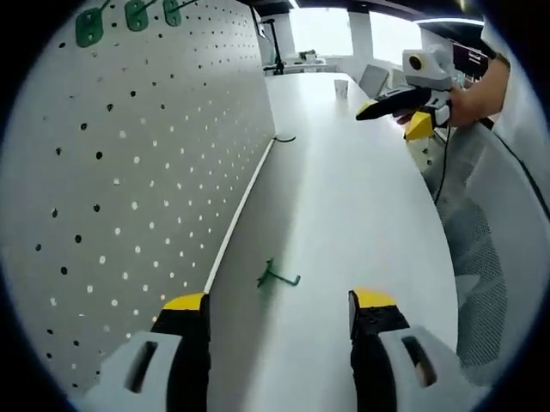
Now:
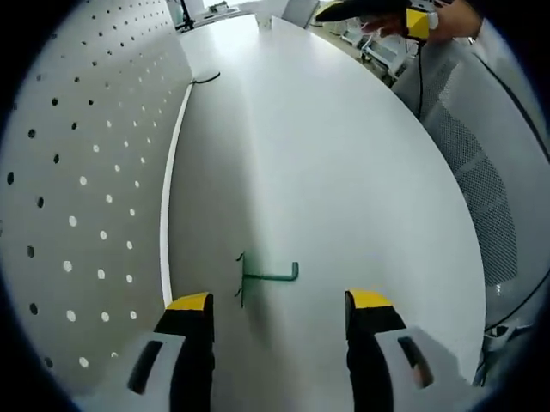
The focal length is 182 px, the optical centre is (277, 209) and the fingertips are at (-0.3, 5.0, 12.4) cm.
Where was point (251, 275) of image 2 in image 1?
[272, 273]
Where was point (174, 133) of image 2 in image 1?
[249, 183]
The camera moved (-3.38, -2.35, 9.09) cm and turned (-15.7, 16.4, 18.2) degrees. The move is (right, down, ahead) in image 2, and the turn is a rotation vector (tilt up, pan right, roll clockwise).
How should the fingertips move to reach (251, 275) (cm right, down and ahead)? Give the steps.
Same point in image 1: (272, 273)
Lens distortion: small
Without the rotation = (272, 273) rotated by (15.7, -16.4, -18.2) degrees = (233, 229)
Parallax in y = 229 - 275 = -46 px
Pixels from centre = 229 - 209 = 20 px
Depth = (focal length · move down - pixels from centre · move ahead) / parallax = (182 · (-2.35) - 20 · 9.09) / (-46) = (-427.7 - 181.8) / (-46) = -609.5 / (-46) = 13.2 cm
Right of the camera ≈ -2.0 cm
Down from the camera ≈ 5.1 cm
Offset = (right, down, depth) - fingertips = (-2.0, 5.1, 13.2) - (-0.3, 5.0, 12.4) = (-1.7, 0.1, 0.8) cm
Would the fingertips close on that exact spot? maybe
